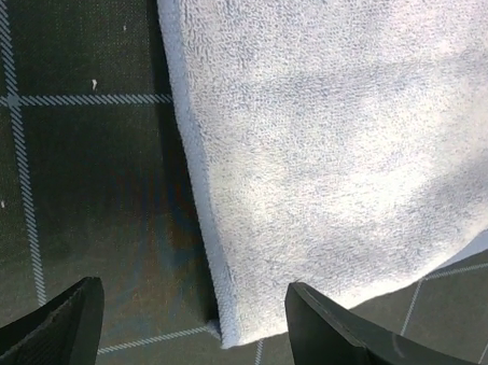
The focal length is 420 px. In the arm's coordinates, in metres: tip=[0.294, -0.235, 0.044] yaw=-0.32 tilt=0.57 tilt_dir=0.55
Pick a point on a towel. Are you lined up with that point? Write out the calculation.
Towel: pixel (361, 116)
Where the gripper would land: (164, 250)
Error right in the picture ≈ 0.090 m
Error up in the picture ≈ 0.049 m
Picture right, in the arm's axes = (cos(yaw), sin(yaw)) = (cos(-0.32), sin(-0.32)) = (0.949, -0.315)
Picture up, in the arm's axes = (-sin(yaw), cos(yaw)) = (0.315, 0.949)
Move = error right × picture right + error up × picture up = 0.090 × (0.949, -0.315) + 0.049 × (0.315, 0.949) = (0.101, 0.018) m
Goal = tip + move = (0.294, -0.235) + (0.101, 0.018) = (0.395, -0.217) m
Distance to move = √(0.101² + 0.018²) = 0.103 m
Lined up (within 0.02 m)? 0.103 ≥ 0.02, so no
